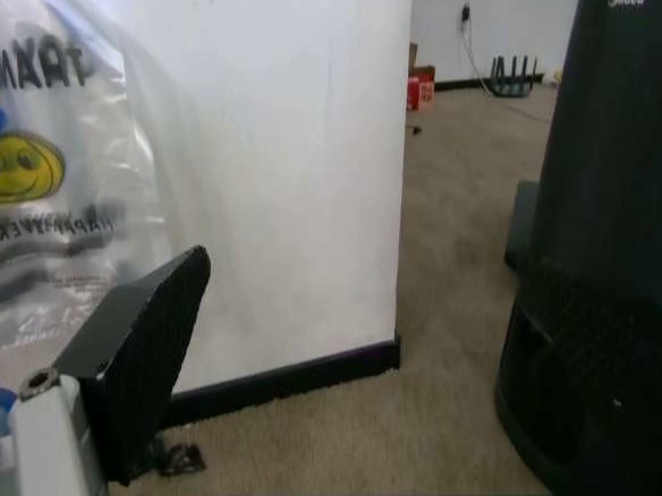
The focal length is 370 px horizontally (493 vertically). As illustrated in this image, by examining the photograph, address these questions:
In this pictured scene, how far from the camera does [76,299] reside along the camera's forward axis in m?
0.476

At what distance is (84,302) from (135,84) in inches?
8.91

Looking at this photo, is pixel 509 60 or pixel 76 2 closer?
pixel 76 2

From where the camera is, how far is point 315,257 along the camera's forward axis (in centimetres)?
58.3

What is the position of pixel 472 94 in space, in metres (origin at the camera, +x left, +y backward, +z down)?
(-1.012, -2.674, -0.828)

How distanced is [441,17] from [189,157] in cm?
247.3

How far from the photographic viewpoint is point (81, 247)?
45.5 centimetres

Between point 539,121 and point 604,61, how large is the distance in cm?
195.4

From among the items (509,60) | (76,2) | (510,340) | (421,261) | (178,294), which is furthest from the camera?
(509,60)

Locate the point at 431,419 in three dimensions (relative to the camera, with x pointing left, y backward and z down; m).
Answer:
(-0.168, -0.620, 0.216)

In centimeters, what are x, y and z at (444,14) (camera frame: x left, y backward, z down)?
(-76.6, -250.3, -118.5)

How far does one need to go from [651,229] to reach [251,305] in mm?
502

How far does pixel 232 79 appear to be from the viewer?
469 millimetres

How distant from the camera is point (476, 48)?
261.0cm

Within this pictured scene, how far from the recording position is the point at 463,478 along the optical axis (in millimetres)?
540

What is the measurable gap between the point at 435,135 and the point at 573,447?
1583mm

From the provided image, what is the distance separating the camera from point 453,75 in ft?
8.629

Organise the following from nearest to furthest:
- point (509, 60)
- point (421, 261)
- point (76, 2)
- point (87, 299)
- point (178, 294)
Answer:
1. point (178, 294)
2. point (76, 2)
3. point (87, 299)
4. point (421, 261)
5. point (509, 60)

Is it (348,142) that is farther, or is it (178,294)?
(348,142)

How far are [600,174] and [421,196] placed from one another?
924mm

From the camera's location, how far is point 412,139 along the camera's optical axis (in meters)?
1.849

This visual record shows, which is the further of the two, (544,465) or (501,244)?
(501,244)

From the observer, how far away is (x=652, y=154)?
1.199 feet
